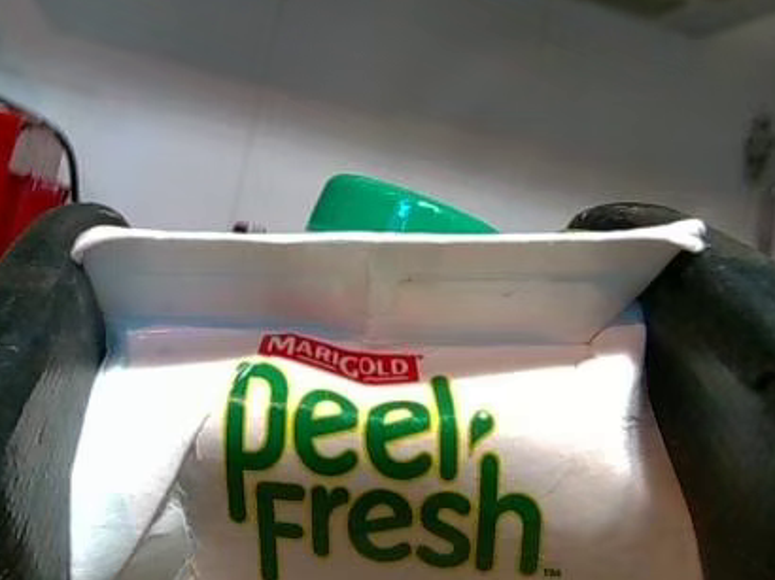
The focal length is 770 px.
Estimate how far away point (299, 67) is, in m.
0.809
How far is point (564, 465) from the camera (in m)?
0.072
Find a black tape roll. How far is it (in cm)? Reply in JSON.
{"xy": [772, 399], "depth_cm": 6.2}
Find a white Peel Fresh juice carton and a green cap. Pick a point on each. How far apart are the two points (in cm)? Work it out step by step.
White Peel Fresh juice carton: pixel (356, 437), depth: about 7.2 cm
Green cap: pixel (403, 214), depth: about 10.2 cm
Offset in the image plane: about 2.2 cm
Depth offset = 10.2 - 7.2 = 3.0 cm
Distance = sqrt(offset in the image plane^2 + depth offset^2) = sqrt(2.2^2 + 3.0^2) = 3.7 cm
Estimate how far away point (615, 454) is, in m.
0.073
